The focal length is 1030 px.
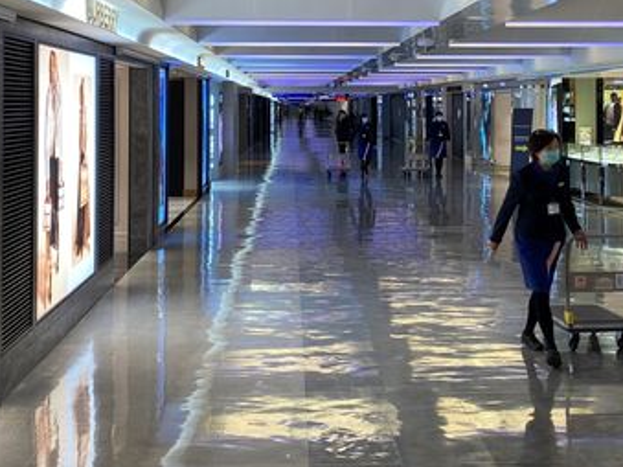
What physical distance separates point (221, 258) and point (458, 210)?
7.19 m

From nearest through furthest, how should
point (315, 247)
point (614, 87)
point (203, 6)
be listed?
point (203, 6) → point (315, 247) → point (614, 87)

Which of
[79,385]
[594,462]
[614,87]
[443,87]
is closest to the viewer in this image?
[594,462]

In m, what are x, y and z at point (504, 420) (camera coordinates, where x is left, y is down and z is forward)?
(-1.17, 1.12, 6.30)

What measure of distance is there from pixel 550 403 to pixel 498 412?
0.43 meters

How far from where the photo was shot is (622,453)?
5.72m

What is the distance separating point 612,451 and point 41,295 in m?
4.49

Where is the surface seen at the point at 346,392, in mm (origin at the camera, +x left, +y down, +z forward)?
(-233, 1044, 6907)

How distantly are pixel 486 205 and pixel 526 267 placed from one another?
1240 centimetres

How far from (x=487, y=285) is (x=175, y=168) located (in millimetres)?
11432

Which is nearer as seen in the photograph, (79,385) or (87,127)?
(79,385)

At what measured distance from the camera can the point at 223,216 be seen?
17828 millimetres

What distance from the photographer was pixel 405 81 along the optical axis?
3307 cm

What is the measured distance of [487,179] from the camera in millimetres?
27924

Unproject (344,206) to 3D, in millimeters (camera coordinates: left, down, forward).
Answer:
(-637, -523, 19671)

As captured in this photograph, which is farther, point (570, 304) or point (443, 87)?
point (443, 87)

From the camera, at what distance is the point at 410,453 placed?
5702 mm

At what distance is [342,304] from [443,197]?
12253 mm

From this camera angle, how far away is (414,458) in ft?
18.4

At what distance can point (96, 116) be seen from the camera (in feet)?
35.1

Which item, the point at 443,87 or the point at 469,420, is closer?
the point at 469,420

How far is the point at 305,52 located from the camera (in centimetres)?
1711

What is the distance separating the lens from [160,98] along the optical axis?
14.6 metres
